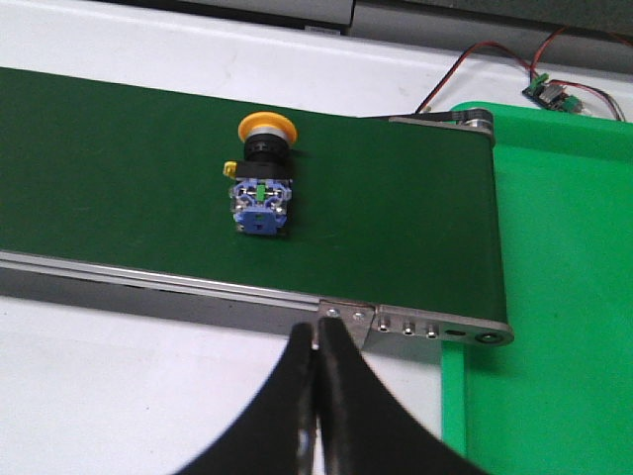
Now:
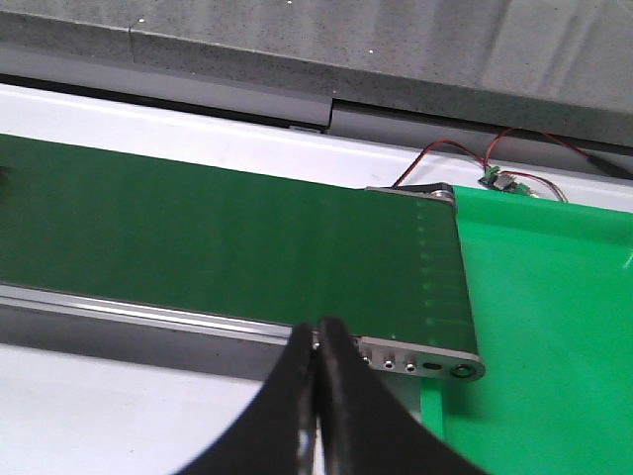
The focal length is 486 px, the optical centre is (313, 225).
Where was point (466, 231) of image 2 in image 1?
[504, 157]
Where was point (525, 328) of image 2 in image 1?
[561, 271]
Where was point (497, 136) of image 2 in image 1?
[550, 35]
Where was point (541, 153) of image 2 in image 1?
[599, 55]
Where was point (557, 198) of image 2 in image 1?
[612, 114]
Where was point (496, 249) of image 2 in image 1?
[536, 178]
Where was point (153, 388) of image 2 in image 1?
[166, 342]
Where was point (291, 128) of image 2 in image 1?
[306, 29]
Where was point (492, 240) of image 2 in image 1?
[532, 167]
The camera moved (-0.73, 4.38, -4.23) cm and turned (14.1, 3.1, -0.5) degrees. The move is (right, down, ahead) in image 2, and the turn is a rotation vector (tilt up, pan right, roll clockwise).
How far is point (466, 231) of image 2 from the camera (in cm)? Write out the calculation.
Same point in image 1: (504, 157)
Lens distortion: small
Without the rotation = (504, 157) rotated by (-14.1, -3.1, 0.5) degrees = (474, 279)
Disparity in y = 279 − 231 = 48 px
Pixels from centre = 279 − 225 = 54 px
Depth = (focal length × move down − pixels from centre × move ahead) ÷ disparity = (486 × 4.38 − 54 × (-4.23)) ÷ 48 = (2128.68 − (-228.42)) ÷ 48 = 2357.1 ÷ 48 = 49.1 cm
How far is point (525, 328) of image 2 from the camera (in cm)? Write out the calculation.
Same point in image 1: (561, 271)
Lens distortion: small
Without the rotation = (561, 271) rotated by (-14.1, -3.1, 0.5) degrees = (540, 396)
Disparity in y = 396 − 328 = 68 px
Pixels from centre = 396 − 225 = 171 px
Depth = (focal length × move down − pixels from centre × move ahead) ÷ disparity = (486 × 4.38 − 171 × (-4.23)) ÷ 68 = (2128.68 − (-723.33)) ÷ 68 = 2852.01 ÷ 68 = 41.9 cm
